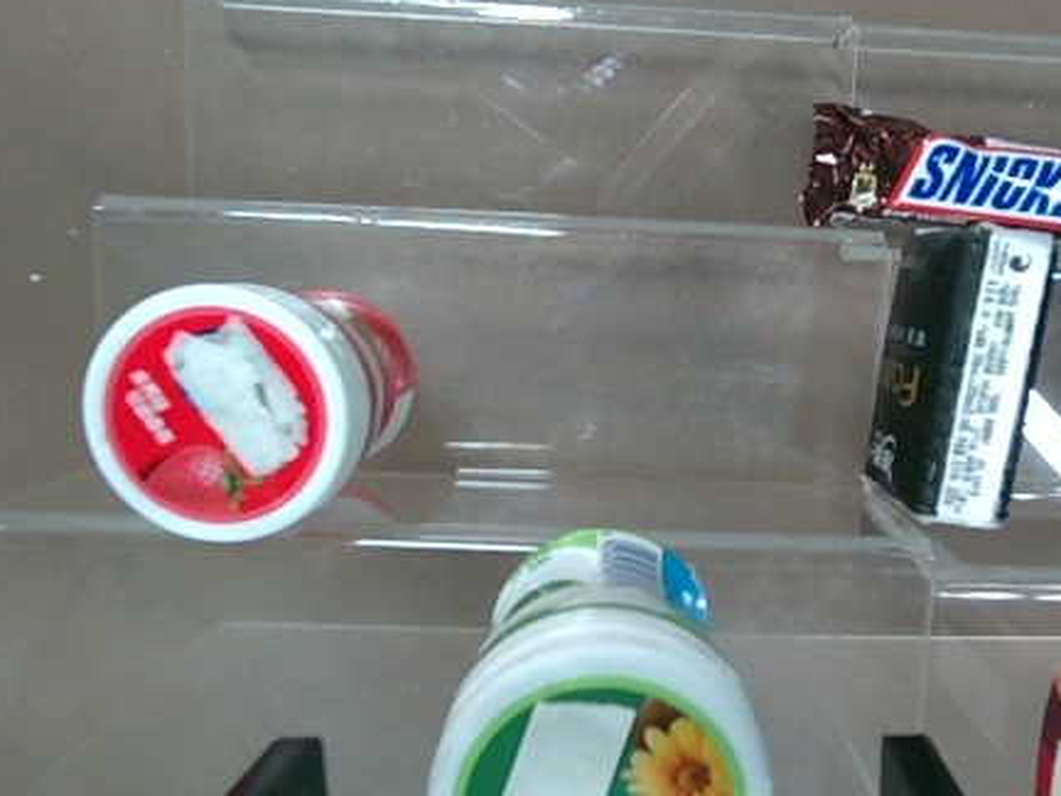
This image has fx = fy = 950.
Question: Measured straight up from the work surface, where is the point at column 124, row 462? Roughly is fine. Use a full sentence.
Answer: Measured up from the work surface, the point at column 124, row 462 is at 17 cm.

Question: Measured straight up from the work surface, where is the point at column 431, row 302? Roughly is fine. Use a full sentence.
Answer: Measured up from the work surface, the point at column 431, row 302 is at 0 cm.

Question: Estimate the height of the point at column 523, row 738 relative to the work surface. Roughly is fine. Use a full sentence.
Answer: Relative to the work surface, the height of the point at column 523, row 738 is 23 cm.

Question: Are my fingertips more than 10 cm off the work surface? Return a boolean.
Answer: true

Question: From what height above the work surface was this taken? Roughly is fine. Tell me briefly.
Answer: The lens's height over the work surface is 37 cm.

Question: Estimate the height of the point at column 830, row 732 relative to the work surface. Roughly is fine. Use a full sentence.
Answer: Relative to the work surface, the height of the point at column 830, row 732 is 14 cm.

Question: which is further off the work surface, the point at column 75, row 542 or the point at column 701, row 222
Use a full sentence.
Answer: Of the point at column 75, row 542 and the point at column 701, row 222, the point at column 75, row 542 is higher.

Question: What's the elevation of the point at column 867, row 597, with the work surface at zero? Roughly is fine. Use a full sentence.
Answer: The point at column 867, row 597 is 14 cm above the work surface.

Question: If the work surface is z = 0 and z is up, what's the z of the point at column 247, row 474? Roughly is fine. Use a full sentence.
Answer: Measured up from the work surface, the point at column 247, row 474 is at 17 cm.

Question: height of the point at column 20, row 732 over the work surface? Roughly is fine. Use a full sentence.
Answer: Relative to the work surface, the height of the point at column 20, row 732 is 15 cm.

